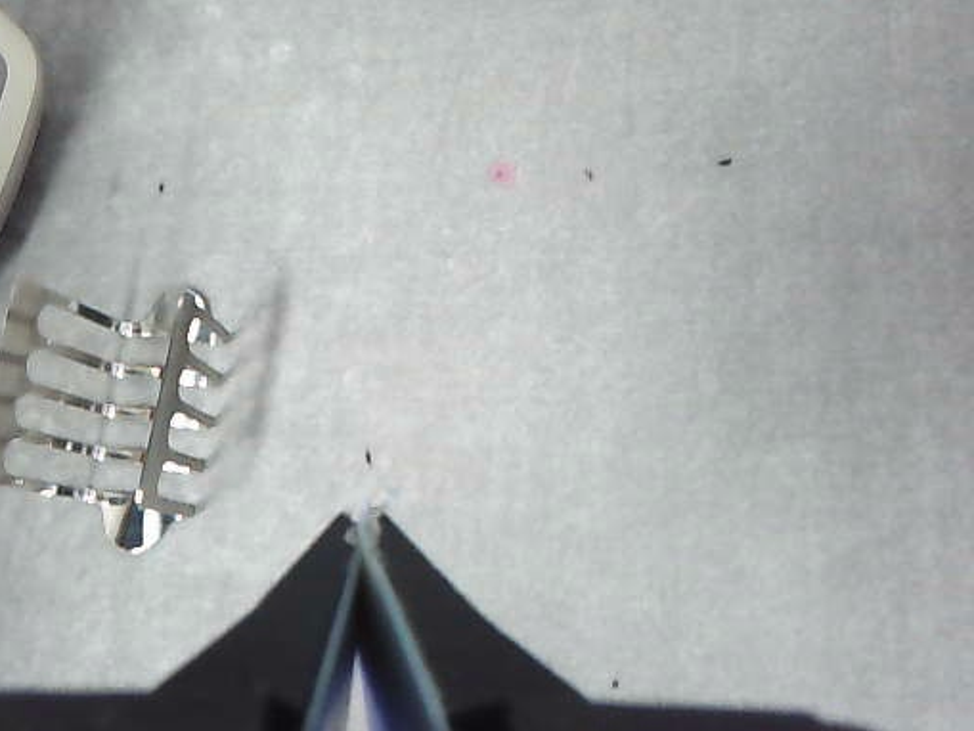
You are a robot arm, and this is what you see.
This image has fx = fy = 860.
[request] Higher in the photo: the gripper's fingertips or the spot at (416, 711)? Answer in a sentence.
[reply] The gripper's fingertips are higher in the photo.
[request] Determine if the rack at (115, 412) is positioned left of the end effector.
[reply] yep
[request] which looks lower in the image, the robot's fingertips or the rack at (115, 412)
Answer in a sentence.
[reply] In the image, the robot's fingertips appear lower than the rack at (115, 412).
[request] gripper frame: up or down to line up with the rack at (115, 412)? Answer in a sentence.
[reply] Shift down.
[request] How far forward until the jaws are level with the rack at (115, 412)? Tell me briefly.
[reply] Approximately 22.8 cm.
